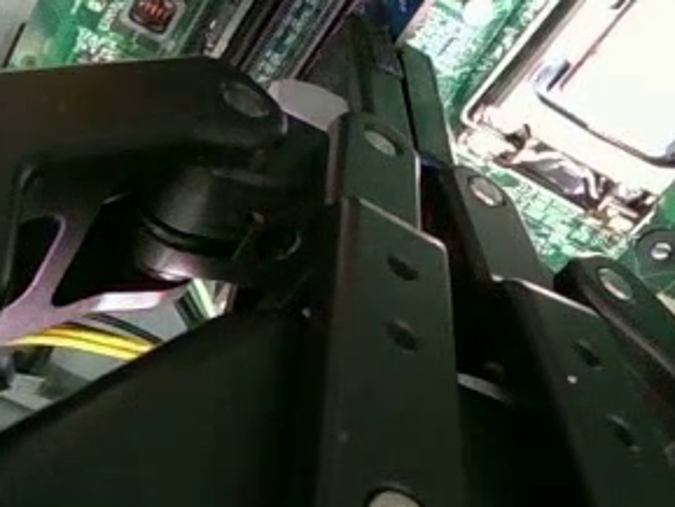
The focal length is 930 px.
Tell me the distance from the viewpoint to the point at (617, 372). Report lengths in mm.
about 97 mm
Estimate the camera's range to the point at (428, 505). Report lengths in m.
about 0.069 m
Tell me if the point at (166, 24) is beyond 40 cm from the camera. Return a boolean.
false
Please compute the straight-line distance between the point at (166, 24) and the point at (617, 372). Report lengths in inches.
about 4.9 in
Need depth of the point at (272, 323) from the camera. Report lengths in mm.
about 90 mm
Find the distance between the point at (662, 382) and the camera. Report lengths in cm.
about 11.2 cm
